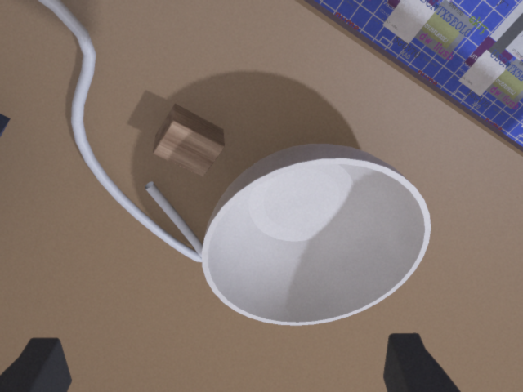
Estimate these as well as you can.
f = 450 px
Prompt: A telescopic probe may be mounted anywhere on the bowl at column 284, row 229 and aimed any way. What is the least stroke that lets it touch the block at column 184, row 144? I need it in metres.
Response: 0.014 m

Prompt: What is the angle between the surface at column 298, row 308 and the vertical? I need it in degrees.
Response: 11°

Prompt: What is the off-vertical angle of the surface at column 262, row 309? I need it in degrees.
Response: 9°

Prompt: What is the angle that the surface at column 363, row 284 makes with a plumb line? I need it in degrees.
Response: 18°

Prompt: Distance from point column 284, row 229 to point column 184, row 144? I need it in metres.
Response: 0.094 m

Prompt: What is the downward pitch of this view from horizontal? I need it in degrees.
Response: 52°

